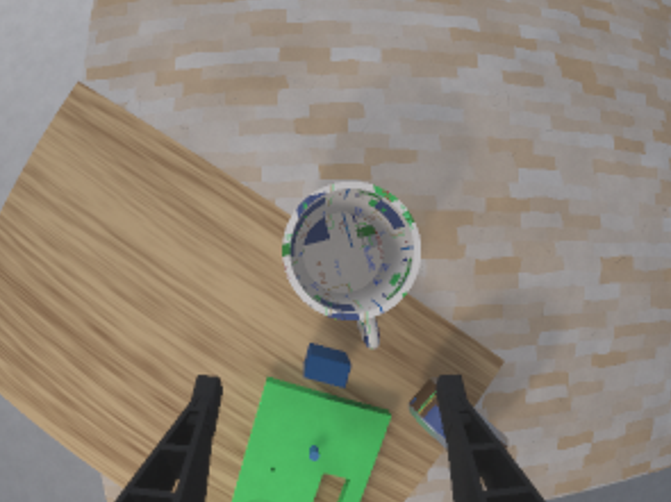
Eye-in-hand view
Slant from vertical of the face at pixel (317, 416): 90 degrees
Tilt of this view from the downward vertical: 4 degrees
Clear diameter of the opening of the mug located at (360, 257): 8.3 centimetres
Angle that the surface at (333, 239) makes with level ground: 0 degrees
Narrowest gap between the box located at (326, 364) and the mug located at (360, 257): 1.7 centimetres
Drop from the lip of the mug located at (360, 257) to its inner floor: 7.3 centimetres
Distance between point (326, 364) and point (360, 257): 9.6 centimetres
